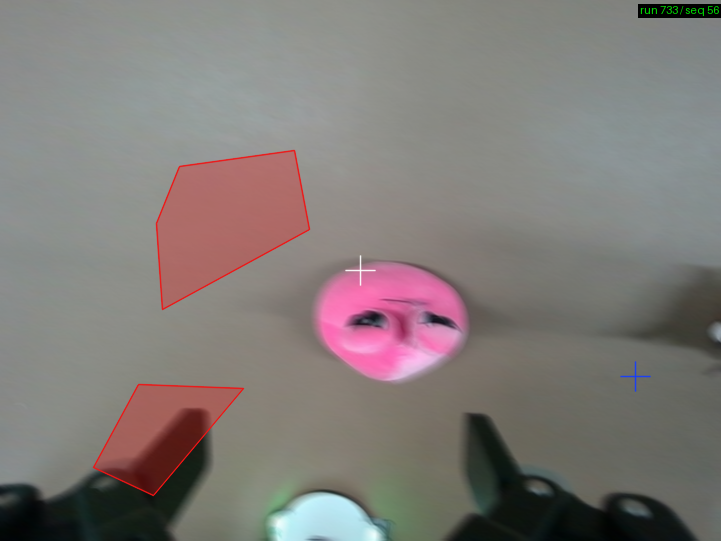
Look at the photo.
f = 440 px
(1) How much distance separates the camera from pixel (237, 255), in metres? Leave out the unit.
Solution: 0.626
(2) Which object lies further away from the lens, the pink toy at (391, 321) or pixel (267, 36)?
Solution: pixel (267, 36)
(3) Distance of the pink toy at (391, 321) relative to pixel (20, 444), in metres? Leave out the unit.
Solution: 0.703
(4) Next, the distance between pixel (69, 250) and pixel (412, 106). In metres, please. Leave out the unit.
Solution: 0.537
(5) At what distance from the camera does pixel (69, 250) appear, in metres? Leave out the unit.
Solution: 0.640
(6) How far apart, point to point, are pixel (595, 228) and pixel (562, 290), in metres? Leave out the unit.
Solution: 0.094
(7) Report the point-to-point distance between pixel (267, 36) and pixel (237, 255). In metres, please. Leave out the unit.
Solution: 0.291
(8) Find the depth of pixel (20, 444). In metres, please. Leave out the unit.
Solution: 0.729
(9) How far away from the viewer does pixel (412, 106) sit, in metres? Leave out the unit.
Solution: 0.565
